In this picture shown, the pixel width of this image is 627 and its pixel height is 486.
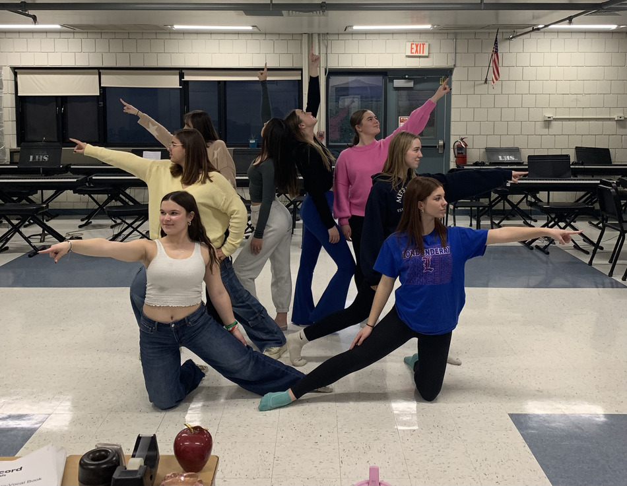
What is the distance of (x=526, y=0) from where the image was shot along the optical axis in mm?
8422

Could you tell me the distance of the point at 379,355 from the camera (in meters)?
3.53

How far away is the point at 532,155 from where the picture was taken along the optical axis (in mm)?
9328

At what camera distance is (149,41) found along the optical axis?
1155 cm

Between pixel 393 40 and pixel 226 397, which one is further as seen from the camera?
pixel 393 40

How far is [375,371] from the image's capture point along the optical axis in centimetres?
413

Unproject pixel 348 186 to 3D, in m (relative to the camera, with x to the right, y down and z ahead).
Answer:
(0.22, -0.36, 4.47)

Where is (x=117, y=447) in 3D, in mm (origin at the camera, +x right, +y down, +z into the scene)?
(-528, 550, 1887)

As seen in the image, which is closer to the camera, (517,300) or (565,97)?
(517,300)

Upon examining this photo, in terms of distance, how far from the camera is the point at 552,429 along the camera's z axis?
3.33m

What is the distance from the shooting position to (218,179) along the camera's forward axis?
383 cm

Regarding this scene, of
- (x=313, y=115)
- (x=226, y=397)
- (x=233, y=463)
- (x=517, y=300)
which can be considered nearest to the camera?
(x=233, y=463)

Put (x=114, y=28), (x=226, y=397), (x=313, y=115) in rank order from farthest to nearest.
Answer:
(x=114, y=28) → (x=313, y=115) → (x=226, y=397)

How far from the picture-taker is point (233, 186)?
14.9 ft

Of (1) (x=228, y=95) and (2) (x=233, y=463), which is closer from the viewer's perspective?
(2) (x=233, y=463)

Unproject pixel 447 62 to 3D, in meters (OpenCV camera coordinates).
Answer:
(2.18, -2.95, 11.47)

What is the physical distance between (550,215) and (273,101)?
17.4 feet

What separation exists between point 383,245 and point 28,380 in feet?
7.14

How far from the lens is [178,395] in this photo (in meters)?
3.57

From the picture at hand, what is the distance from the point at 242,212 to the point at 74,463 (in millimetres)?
2053

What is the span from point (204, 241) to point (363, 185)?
1317 mm

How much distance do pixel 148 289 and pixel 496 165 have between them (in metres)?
8.97

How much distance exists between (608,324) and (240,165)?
6138mm
